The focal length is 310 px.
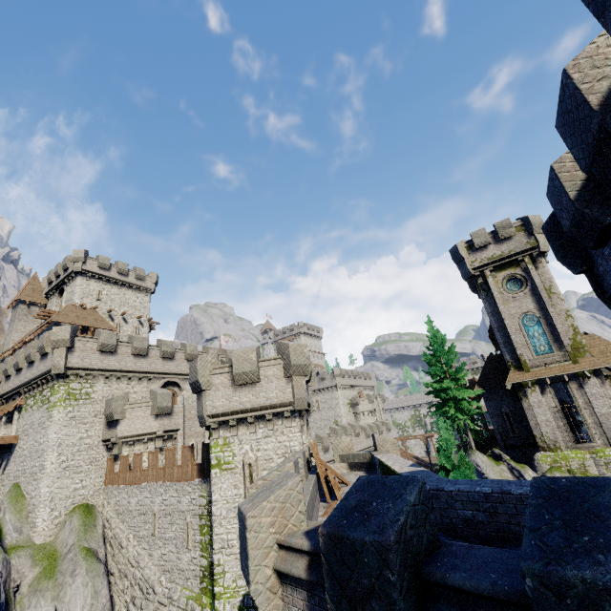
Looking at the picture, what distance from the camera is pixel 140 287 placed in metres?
46.3

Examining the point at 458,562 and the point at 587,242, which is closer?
the point at 458,562

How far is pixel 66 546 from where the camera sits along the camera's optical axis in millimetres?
20625

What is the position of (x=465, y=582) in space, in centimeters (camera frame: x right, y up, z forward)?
(188, -326, 360)

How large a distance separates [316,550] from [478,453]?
87.7ft

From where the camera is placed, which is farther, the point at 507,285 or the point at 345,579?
the point at 507,285

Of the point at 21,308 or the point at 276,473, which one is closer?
the point at 276,473

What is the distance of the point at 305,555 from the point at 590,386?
29.3m

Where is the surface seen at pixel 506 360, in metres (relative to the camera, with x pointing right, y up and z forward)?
(18.42, -5.03, 28.00)

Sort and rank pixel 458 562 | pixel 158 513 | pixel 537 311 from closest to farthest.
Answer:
1. pixel 458 562
2. pixel 158 513
3. pixel 537 311

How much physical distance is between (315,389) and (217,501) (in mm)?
53926

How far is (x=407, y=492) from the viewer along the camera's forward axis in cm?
465

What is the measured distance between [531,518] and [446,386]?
2762cm

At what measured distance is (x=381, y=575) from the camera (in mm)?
3891

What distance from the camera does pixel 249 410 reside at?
648 inches

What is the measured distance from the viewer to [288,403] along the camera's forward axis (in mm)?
16422

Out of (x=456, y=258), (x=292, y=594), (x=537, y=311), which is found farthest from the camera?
(x=456, y=258)

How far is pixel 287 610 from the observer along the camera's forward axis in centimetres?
557

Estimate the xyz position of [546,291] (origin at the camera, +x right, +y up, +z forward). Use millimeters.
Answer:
(21662, 1244, 27453)

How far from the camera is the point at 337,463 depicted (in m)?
19.7

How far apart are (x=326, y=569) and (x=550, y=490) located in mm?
3266

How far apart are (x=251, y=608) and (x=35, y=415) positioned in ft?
78.3

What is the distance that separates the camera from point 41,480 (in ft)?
73.3
